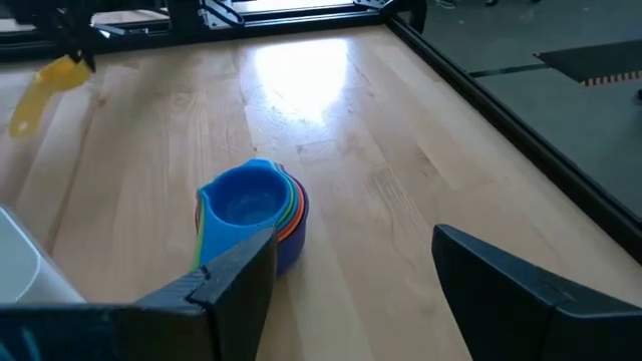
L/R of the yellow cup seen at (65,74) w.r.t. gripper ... left
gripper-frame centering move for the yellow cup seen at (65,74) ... left: 29.6cm, then up: 4.2cm
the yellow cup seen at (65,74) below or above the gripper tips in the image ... above
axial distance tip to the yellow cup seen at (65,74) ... 27.9cm
